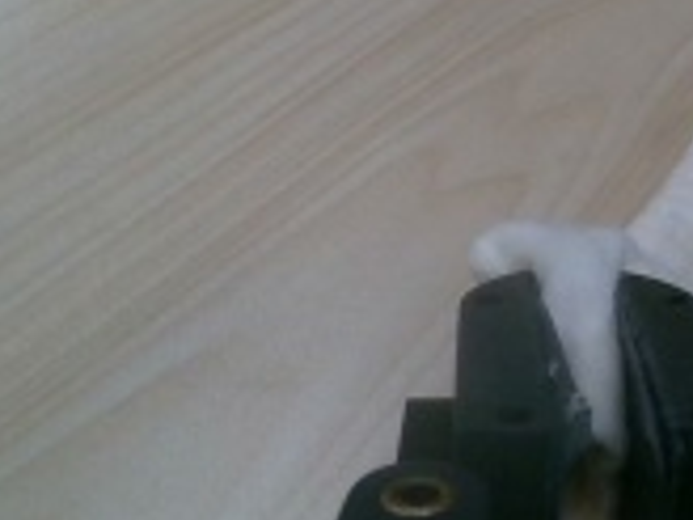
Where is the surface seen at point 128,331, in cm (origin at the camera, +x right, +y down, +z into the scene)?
(-4.4, 1.5, 20.1)

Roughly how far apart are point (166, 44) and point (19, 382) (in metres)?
0.10

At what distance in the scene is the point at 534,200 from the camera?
0.757ft

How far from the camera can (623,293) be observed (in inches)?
4.07

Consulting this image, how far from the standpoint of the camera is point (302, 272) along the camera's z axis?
0.698 ft

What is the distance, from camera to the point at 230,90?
239 millimetres

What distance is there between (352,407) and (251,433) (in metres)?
0.02

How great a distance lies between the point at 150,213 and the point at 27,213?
0.03 m

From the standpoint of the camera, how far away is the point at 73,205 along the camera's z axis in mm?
216

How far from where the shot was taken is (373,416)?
0.20 m

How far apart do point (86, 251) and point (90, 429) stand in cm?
4.1

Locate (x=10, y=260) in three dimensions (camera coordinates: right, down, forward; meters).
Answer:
(-0.070, 0.000, 0.207)

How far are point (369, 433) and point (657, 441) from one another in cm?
11.9

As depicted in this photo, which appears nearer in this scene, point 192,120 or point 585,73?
point 192,120

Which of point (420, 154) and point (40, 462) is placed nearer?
point (40, 462)

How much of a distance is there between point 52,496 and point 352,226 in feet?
0.28

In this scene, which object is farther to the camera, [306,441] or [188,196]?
[188,196]

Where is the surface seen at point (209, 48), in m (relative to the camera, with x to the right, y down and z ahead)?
(-0.034, -0.054, 0.246)

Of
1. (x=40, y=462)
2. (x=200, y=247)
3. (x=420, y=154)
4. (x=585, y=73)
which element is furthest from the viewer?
(x=585, y=73)

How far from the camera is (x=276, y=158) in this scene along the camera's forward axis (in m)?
0.23

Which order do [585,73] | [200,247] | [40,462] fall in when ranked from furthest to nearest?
[585,73] → [200,247] → [40,462]

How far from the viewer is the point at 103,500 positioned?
0.596 ft

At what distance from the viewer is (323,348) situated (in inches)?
8.00
